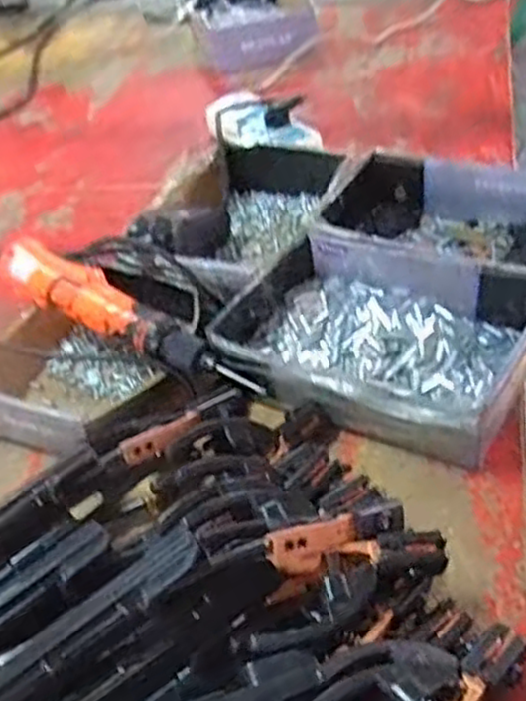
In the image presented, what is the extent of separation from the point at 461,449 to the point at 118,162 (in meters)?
0.72

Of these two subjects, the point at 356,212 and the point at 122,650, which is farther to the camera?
the point at 356,212

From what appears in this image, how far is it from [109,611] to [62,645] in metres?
0.03

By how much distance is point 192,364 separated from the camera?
60.8 centimetres

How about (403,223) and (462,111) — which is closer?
(403,223)

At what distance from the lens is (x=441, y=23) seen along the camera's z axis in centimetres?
132.3

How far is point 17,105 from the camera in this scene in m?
1.26

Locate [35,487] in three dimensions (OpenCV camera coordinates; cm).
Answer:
(-16.2, 9.9, 51.1)

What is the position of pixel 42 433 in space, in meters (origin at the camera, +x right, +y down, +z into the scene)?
(-0.181, 0.070, 0.594)

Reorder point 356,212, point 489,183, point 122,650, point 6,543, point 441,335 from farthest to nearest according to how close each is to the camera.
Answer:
point 356,212 → point 489,183 → point 441,335 → point 6,543 → point 122,650

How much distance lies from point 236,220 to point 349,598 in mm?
556

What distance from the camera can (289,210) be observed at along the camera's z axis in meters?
0.87

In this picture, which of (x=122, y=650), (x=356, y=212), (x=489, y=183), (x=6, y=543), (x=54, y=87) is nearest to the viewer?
(x=122, y=650)

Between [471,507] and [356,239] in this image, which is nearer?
[471,507]

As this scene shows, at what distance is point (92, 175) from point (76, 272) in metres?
0.42

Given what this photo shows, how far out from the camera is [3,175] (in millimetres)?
1067

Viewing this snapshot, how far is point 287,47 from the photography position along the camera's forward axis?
4.173ft

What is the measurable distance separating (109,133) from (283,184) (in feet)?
1.22

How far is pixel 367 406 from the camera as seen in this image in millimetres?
548

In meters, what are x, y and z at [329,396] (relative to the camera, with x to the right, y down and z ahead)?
(0.054, 0.038, 0.570)

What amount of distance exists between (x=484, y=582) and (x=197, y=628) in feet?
0.65

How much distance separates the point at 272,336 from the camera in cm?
66.0

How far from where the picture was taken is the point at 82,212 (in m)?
0.95
